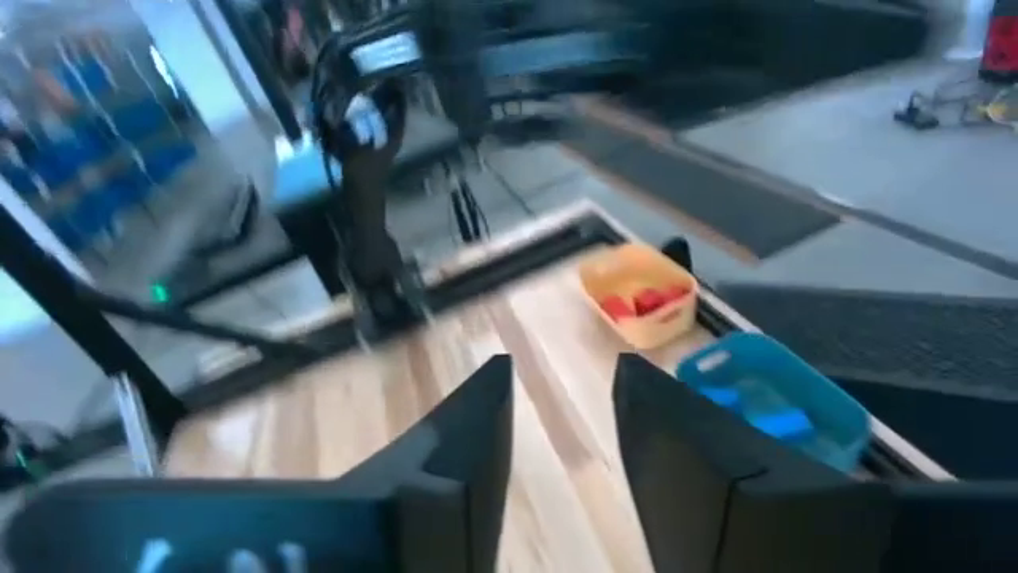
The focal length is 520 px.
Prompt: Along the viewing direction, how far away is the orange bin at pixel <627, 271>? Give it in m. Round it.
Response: The depth is 0.73 meters.

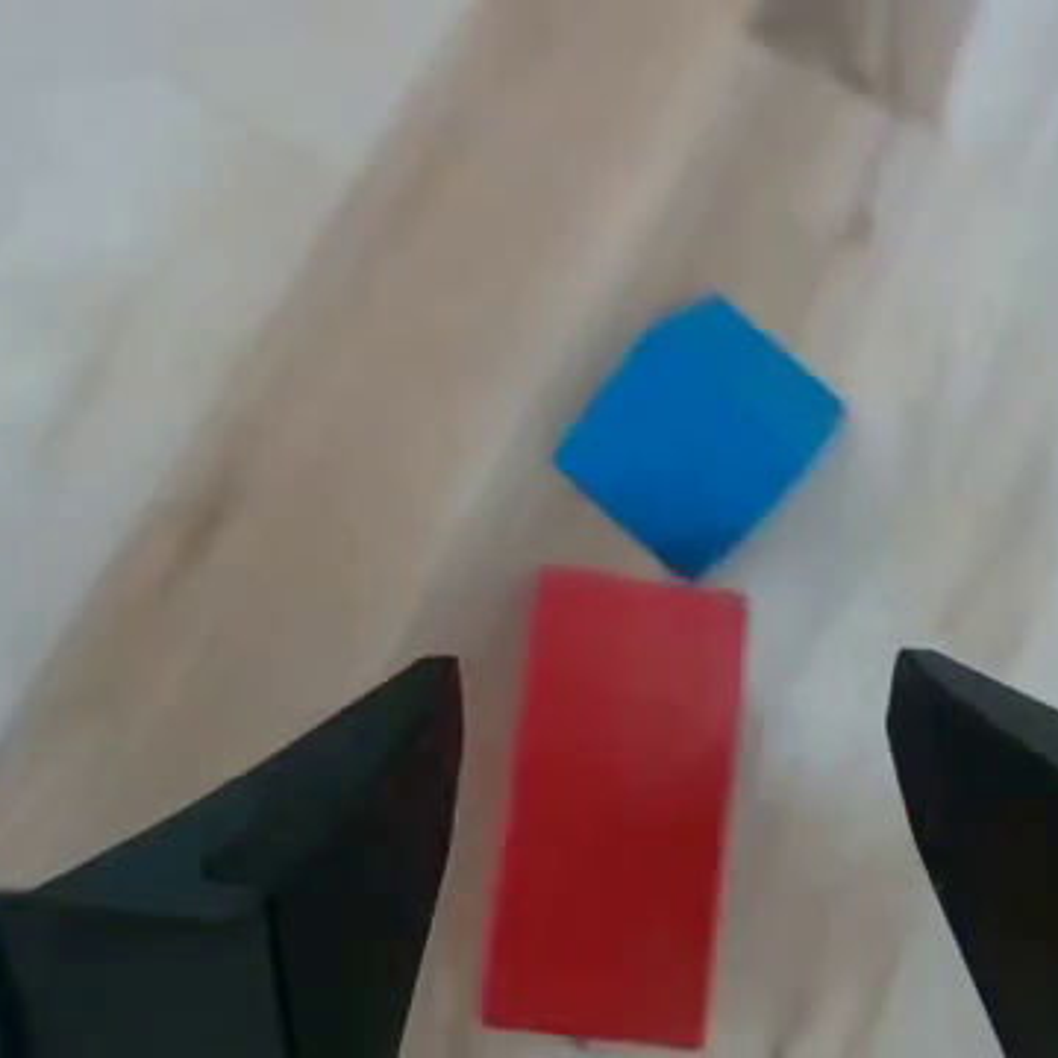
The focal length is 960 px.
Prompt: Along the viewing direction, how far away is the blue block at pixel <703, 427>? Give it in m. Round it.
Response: The depth is 0.15 meters.

